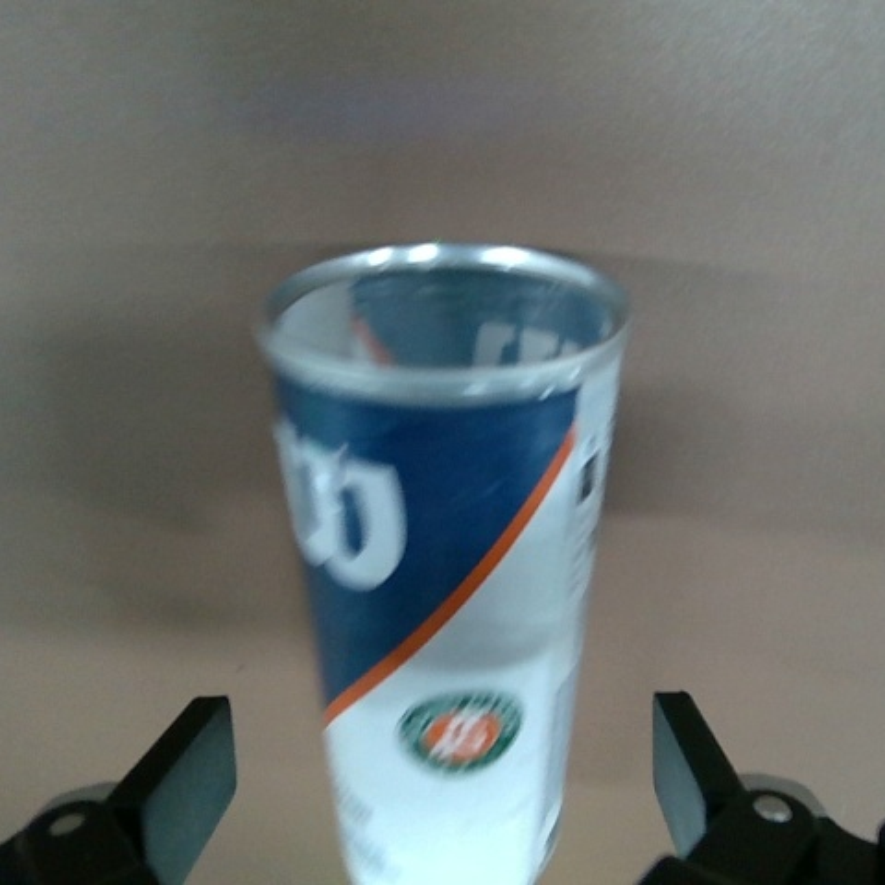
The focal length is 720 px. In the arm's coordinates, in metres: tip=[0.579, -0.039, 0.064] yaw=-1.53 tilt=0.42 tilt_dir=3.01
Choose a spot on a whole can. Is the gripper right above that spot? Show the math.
Whole can: pixel (443, 640)
Going straight down, the gripper lands at: (444, 705)
Offset right in the image ≈ 0.001 m
Offset up in the image ≈ 0.022 m
Image right, in the arm's axes = (cos(yaw), sin(yaw)) = (cos(-1.53), sin(-1.53)) = (0.041, -0.999)
Image up, in the arm's axes = (-sin(yaw), cos(yaw)) = (0.999, 0.041)
Move = offset right × image right + offset up × image up = 0.001 × (0.041, -0.999) + 0.022 × (0.999, 0.041) = (0.022, 0.000) m
New position = tip + move = (0.579, -0.039) + (0.022, 0.000) = (0.601, -0.039) m
Distance to move = √(0.022² + 0.000²) = 0.022 m
Lined up (within 0.02 m)? 0.022 ≥ 0.02, so no
